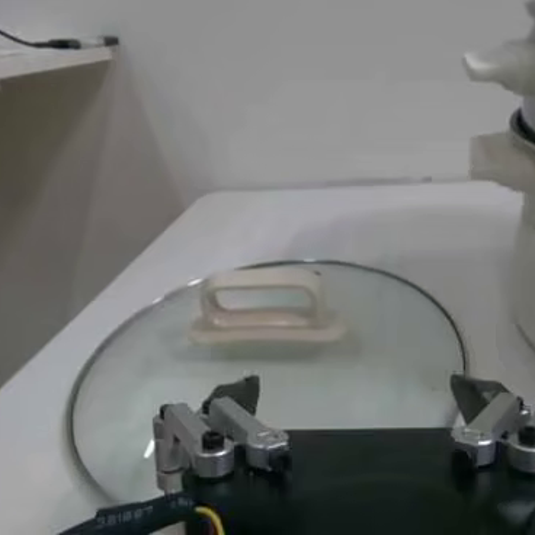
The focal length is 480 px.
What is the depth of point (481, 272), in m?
0.440
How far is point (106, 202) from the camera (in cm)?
74.6
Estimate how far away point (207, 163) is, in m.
0.697
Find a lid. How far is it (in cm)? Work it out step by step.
Location: (189, 346)
Opposite edges: (68, 413), (452, 321)
Apparent span = sqrt((452 - 68)**2 + (413 - 321)**2) = 395 px
Physical span ~ 28.5 cm
Depth = focal length * physical span / apparent span = 480 * 28.5 / 395 = 34.6 cm
